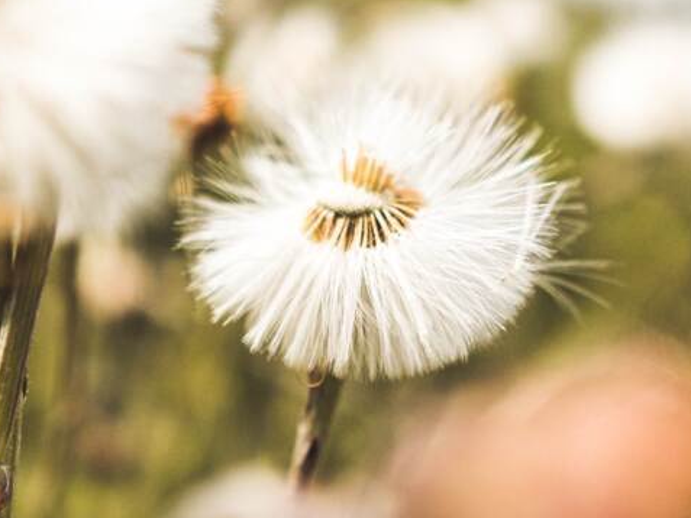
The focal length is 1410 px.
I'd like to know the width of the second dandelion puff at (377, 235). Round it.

roughly 4 cm

